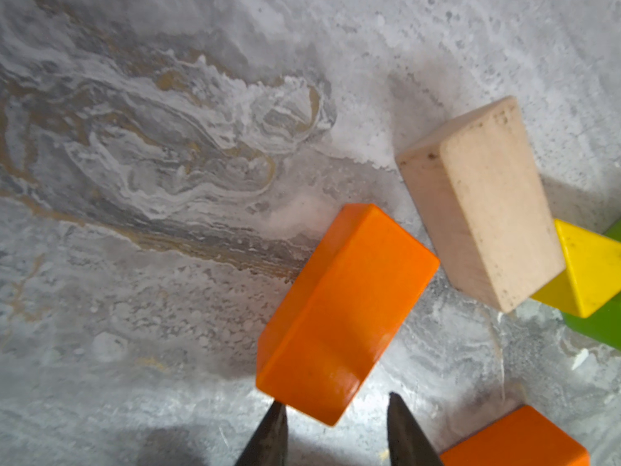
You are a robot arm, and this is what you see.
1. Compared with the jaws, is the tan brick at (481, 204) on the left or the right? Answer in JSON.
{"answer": "right"}
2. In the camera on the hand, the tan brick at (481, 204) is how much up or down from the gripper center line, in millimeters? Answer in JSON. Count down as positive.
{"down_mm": -61}
